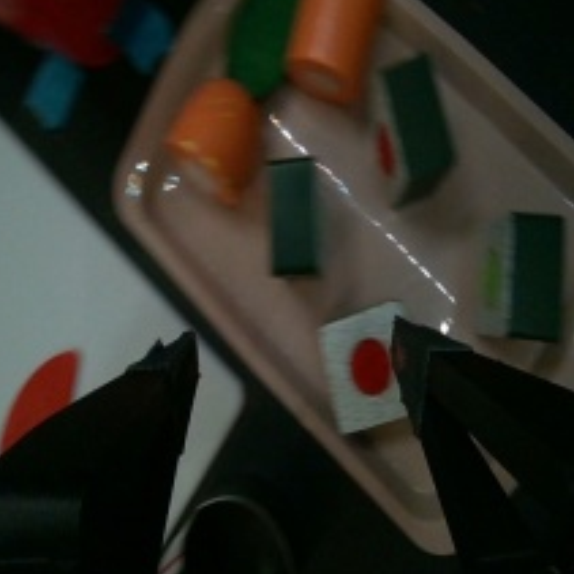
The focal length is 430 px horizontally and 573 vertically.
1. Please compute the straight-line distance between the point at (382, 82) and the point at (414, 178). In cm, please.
3.2 cm
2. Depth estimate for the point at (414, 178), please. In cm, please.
17.0 cm
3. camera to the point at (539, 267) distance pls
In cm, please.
16.4 cm
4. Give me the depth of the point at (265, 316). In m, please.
0.211 m
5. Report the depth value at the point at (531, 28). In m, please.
0.199 m
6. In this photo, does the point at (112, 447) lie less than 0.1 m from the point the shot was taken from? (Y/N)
Y
